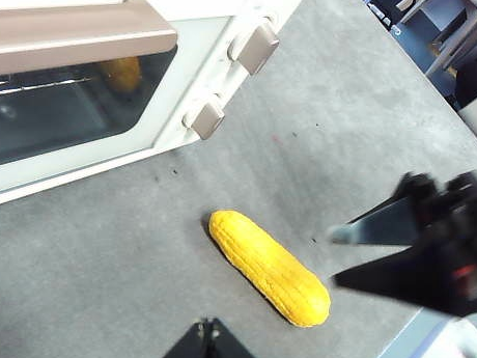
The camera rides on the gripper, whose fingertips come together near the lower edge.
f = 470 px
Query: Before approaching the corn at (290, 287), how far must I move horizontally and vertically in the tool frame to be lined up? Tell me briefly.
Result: Go 7.0 cm to the right and 11.0 cm down.
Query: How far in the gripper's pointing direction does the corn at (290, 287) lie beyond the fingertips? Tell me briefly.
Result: It's 26.1 cm.
